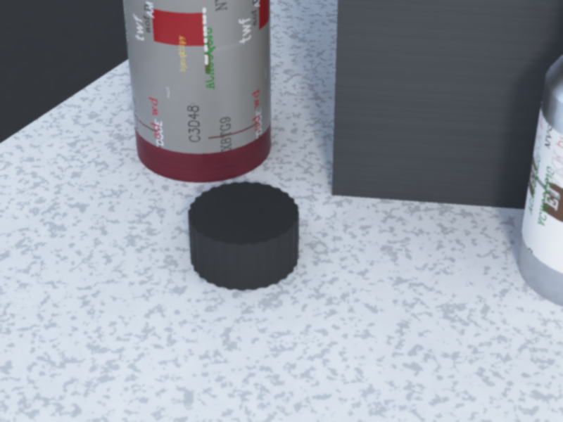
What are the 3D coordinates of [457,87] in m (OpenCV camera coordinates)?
(0.069, -0.049, 0.428)

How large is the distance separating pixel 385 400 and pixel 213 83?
0.155 metres

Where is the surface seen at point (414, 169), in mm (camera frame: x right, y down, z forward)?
(55, -17, 452)

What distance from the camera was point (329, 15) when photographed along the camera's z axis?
0.614 m

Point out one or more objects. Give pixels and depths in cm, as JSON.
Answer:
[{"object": "cap", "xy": [243, 235], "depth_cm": 40.4}]

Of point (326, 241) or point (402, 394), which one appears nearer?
point (402, 394)

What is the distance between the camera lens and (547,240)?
1.296ft

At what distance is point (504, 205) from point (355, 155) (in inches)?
2.60

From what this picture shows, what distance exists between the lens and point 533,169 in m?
0.396

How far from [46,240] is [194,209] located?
0.066 meters

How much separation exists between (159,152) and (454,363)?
0.165 m

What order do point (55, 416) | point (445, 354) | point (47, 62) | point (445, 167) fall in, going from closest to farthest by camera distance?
point (55, 416)
point (445, 354)
point (445, 167)
point (47, 62)

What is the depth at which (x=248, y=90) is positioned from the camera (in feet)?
1.498

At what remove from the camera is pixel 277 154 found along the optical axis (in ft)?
1.614

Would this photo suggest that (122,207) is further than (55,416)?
Yes

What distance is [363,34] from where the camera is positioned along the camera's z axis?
1.379ft

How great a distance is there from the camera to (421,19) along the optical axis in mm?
413

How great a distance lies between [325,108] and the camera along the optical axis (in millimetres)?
526
